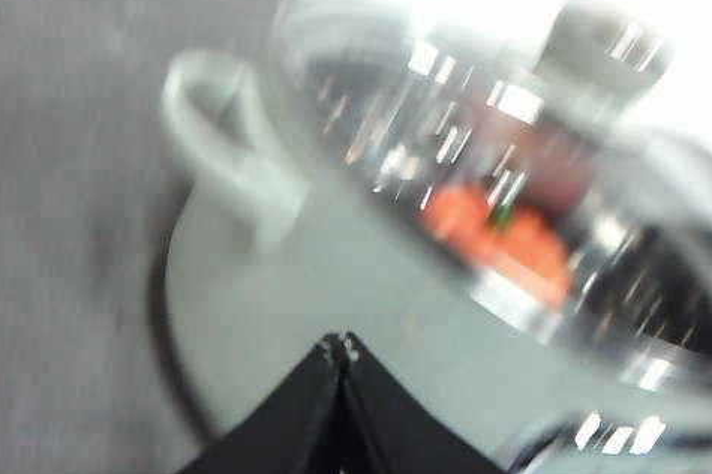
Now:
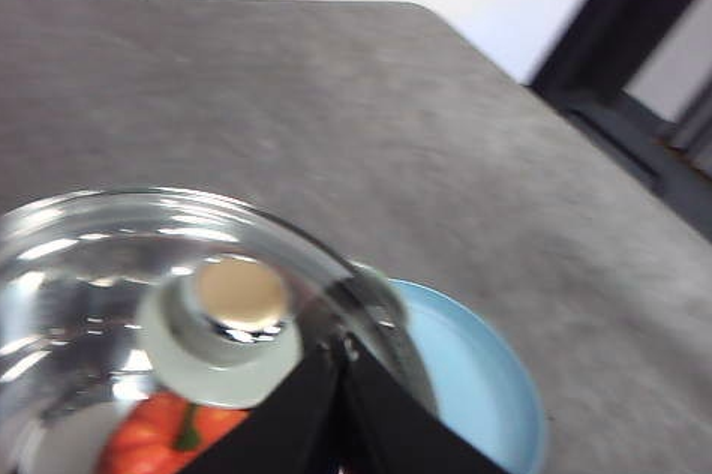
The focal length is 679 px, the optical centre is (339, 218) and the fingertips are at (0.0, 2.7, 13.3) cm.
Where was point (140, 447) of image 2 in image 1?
[456, 204]
